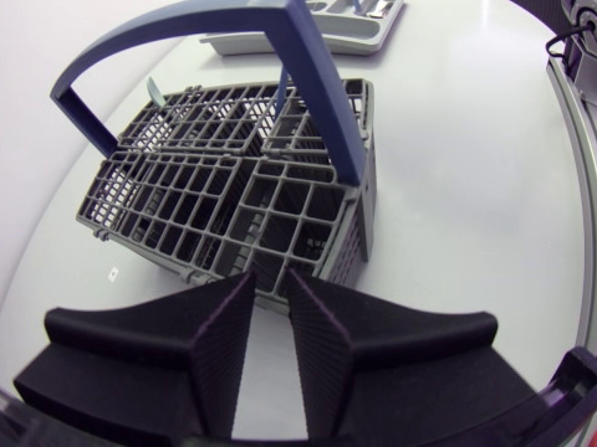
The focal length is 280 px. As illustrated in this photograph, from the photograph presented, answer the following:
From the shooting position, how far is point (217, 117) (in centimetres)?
19.4

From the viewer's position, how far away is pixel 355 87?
0.550 ft

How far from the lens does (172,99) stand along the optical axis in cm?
22.8

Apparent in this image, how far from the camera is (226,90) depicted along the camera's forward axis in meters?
0.203

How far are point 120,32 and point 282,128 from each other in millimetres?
109

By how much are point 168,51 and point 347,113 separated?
79.6 cm

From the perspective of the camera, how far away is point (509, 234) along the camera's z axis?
0.671ft

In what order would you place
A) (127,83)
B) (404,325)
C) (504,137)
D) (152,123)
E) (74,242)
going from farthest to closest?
(127,83), (74,242), (504,137), (152,123), (404,325)

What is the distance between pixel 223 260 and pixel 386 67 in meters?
0.353

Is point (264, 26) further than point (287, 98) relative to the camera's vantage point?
No

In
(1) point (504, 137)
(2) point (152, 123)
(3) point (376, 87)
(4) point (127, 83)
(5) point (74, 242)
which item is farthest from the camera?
(4) point (127, 83)

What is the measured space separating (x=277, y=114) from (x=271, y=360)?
7.50 inches

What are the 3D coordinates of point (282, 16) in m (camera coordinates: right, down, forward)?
(-0.003, -0.057, 0.063)

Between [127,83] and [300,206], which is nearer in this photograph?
[300,206]

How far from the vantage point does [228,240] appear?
0.135 meters

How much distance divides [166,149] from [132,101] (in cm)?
50.1

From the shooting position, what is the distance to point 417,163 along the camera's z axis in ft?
0.862

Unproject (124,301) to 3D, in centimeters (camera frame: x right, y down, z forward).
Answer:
(-20.2, 9.7, 27.9)

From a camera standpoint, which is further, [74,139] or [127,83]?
[127,83]

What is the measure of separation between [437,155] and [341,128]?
205 mm

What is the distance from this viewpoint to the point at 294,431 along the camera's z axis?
0.182 m

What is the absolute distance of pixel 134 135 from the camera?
0.216 metres

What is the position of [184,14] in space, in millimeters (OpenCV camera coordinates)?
(-35, -67, 66)
